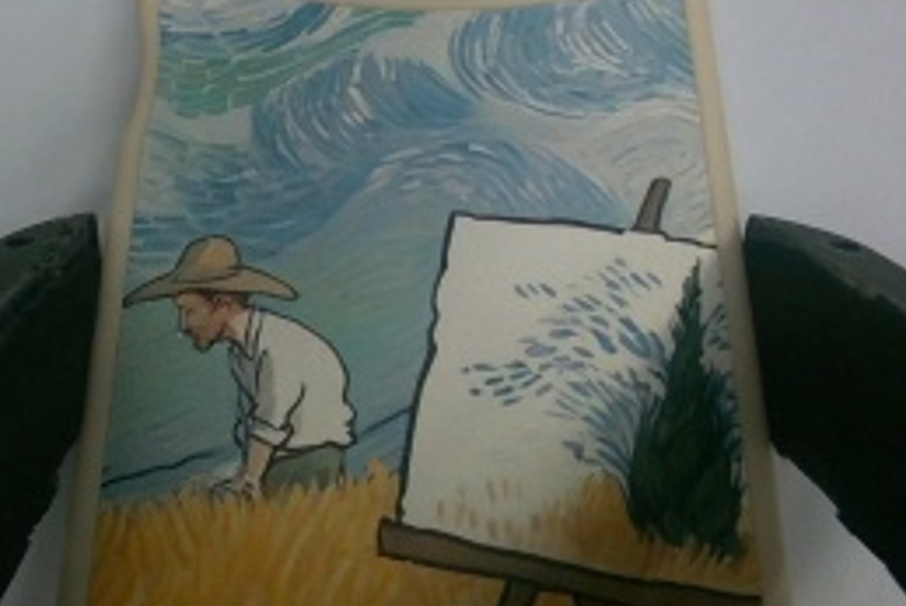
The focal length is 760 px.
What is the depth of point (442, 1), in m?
0.10
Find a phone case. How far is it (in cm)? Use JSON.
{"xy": [425, 432], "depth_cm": 8.0}
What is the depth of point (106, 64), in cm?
11.9
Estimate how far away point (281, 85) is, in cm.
9.3
